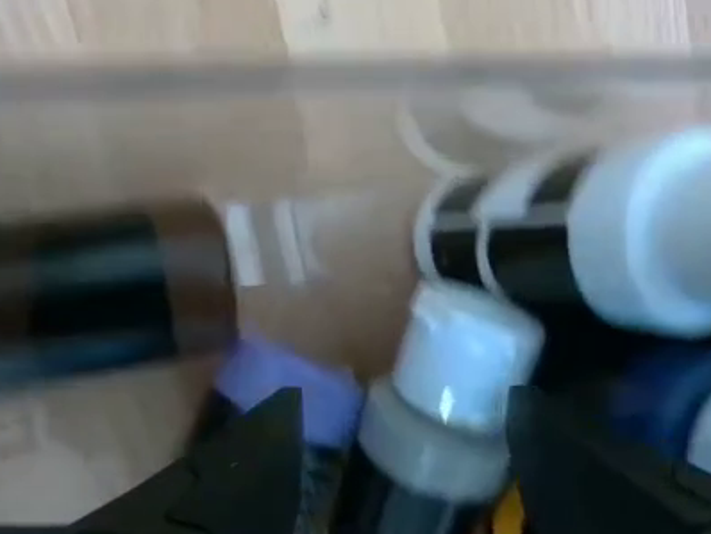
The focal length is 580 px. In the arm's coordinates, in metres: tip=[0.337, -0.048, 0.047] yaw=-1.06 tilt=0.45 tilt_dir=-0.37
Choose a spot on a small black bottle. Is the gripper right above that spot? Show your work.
Small black bottle: at (426, 454)
Going straight down, the gripper lands at: (401, 408)
Error right in the picture ≈ 0.004 m
Error up in the picture ≈ -0.008 m
Picture right, in the arm's axes = (cos(yaw), sin(yaw)) = (cos(-1.06), sin(-1.06)) = (0.489, -0.872)
Picture up, in the arm's axes = (-sin(yaw), cos(yaw)) = (0.872, 0.489)
Move = error right × picture right + error up × picture up = 0.004 × (0.489, -0.872) + (-0.008) × (0.872, 0.489) = (-0.005, -0.007) m
Target = tip + move = (0.337, -0.048) + (-0.005, -0.007) = (0.332, -0.055) m
Length of the move = √((-0.005)² + (-0.007)²) = 0.009 m
Lined up (within 0.02 m)? 0.009 < 0.02, so yes
